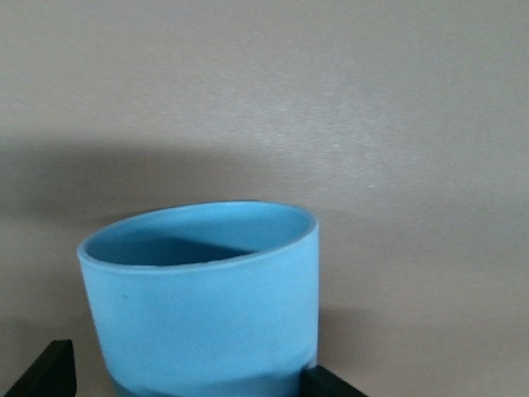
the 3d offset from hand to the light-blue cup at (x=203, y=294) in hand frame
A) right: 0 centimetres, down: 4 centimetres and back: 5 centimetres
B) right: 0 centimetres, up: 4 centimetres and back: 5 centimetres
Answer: B
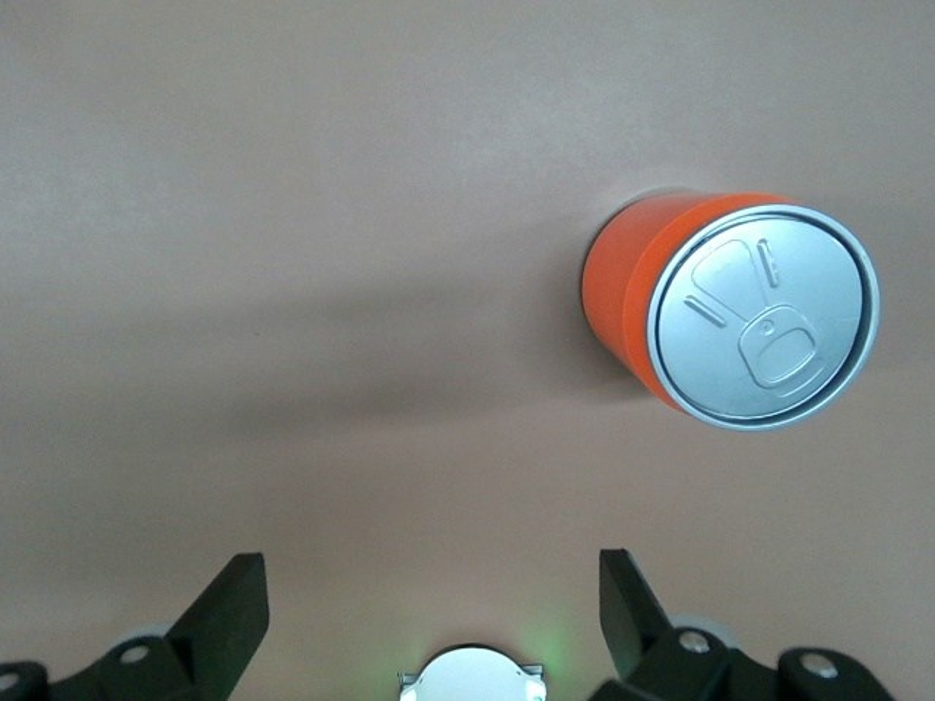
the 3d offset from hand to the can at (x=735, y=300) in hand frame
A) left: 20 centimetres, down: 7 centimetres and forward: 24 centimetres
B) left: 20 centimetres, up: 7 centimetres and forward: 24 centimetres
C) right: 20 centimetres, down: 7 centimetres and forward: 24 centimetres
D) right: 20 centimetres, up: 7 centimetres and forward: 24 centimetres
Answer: D
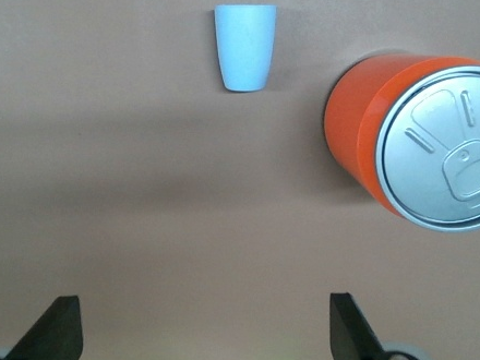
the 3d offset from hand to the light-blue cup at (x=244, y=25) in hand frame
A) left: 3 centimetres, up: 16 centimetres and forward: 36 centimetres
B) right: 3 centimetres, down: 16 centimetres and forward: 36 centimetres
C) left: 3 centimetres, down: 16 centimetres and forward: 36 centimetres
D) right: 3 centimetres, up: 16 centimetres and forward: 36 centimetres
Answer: D
